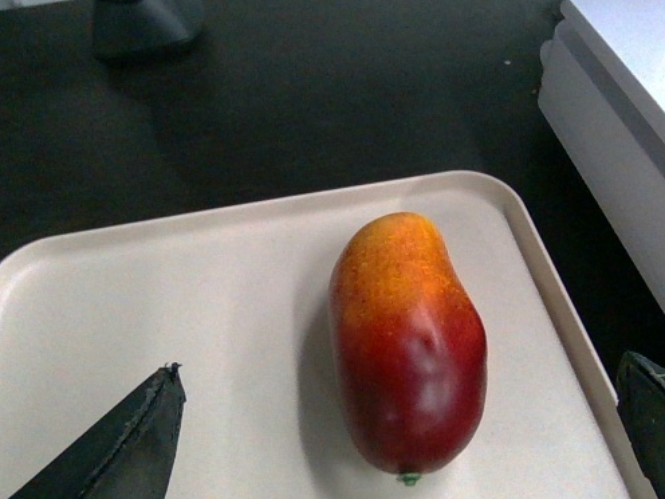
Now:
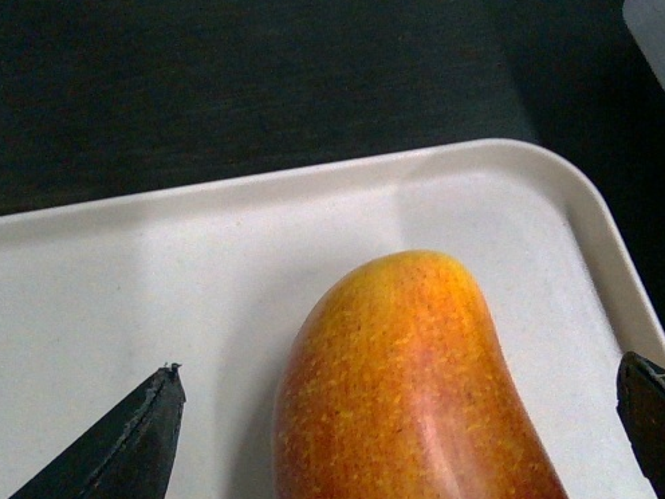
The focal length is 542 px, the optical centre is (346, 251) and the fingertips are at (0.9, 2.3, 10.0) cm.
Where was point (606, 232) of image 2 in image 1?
[528, 226]
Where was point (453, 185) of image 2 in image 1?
[435, 198]
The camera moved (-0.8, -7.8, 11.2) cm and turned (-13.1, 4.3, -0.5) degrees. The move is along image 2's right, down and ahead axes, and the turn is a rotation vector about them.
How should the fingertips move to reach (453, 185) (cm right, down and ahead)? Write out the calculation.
Same point in image 1: (435, 198)
Lens distortion: small
Without the rotation = (435, 198) rotated by (13.1, -4.3, 0.5) degrees = (398, 69)
Parallax in y = 69 - 185 = -116 px
Pixels from centre = 69 - 251 = -182 px
Depth = (focal length × move down - pixels from centre × move ahead) / parallax = (542 × (-7.8) - (-182) × 11.2) / (-116) = (-4227.6 - (-2038.4)) / (-116) = -2189.2 / (-116) = 18.9 cm
Right of the camera = (x - centre x) × depth / focal length = (453 - 346) × 18.9 / 542 = 3.7 cm
Down from the camera = (y - centre y) × depth / focal length = (185 - 251) × 18.9 / 542 = -2.3 cm
From the fingertips = (right, down, depth) - fingertips = (3.7, -2.3, 18.9) - (0.9, 2.3, 10.0) = (2.8, -4.6, 8.9) cm
Between the fingers? no
